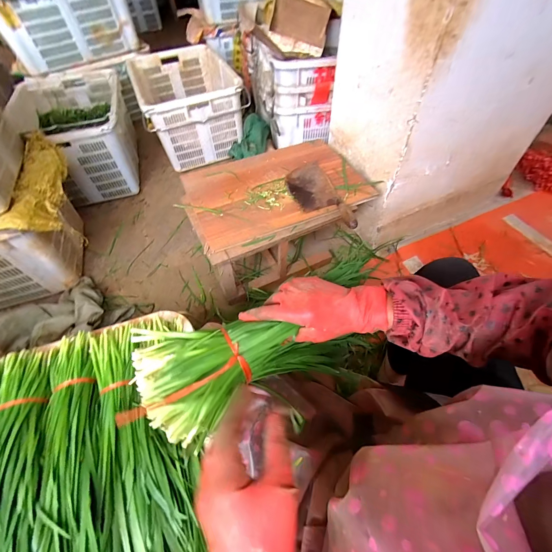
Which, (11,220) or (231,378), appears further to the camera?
(11,220)

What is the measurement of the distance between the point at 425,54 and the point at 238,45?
1.411 meters

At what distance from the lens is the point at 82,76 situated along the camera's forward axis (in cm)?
137.5

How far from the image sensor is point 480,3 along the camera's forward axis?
57.8 cm

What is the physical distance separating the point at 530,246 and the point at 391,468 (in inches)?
49.20

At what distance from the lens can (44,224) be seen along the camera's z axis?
81.1cm

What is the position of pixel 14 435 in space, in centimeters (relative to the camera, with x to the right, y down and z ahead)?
(-39.0, 23.8, 42.5)

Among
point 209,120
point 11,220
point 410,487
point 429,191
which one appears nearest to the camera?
point 410,487

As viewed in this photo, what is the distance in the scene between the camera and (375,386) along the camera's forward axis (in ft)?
1.763

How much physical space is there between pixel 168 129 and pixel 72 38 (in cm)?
69.6

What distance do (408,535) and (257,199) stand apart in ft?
2.679

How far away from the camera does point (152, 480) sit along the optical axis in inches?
15.70

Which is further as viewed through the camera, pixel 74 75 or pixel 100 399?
pixel 74 75

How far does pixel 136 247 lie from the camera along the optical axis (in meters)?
1.178

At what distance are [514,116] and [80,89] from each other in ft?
6.083

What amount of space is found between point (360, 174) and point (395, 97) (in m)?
0.256

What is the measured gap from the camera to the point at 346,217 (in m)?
0.791

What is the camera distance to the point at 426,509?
0.193 m

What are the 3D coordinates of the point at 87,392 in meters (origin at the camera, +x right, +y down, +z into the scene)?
(-0.315, 0.195, 0.477)

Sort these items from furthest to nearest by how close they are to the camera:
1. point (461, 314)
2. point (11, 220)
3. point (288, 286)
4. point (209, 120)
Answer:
point (209, 120), point (11, 220), point (288, 286), point (461, 314)

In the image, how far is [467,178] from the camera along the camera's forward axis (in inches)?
40.51

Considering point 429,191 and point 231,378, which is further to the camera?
point 429,191

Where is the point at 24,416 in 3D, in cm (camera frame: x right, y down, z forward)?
(-39.2, 22.0, 44.6)
